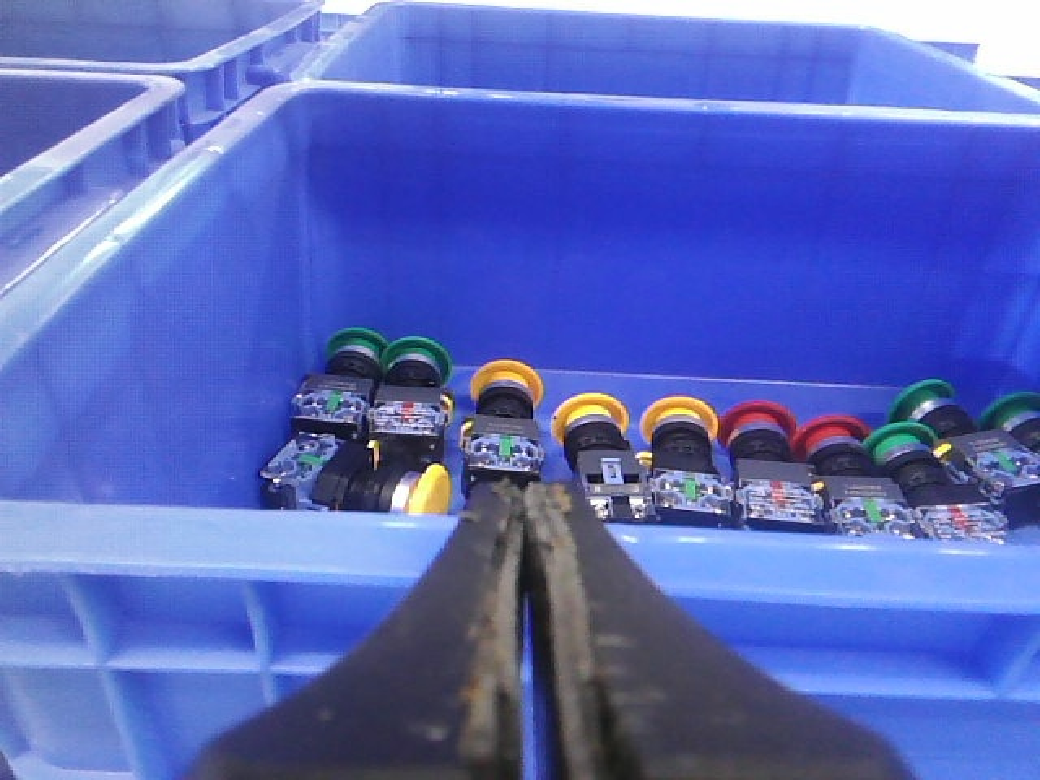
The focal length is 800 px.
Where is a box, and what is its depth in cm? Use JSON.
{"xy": [431, 44], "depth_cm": 67.2}
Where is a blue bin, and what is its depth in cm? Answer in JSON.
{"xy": [814, 259], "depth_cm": 43.3}
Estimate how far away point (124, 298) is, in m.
0.229
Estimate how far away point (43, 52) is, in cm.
67.2
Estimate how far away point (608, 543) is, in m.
0.097
